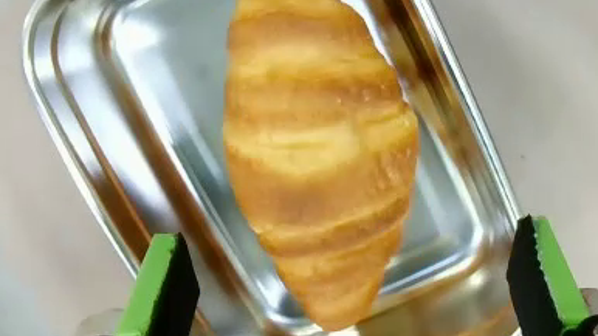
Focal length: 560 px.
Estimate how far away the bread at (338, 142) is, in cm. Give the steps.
Physical size ≈ 6.6 cm
Opposite edges: (223, 142), (419, 142)
Apparent size = 419 - 223 = 196 px
Distance = focal length * physical size / apparent size = 560 * 6.6 / 196 = 18.9 cm
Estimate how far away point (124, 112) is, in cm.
21.4
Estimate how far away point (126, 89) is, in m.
0.218
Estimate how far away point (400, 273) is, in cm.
23.3
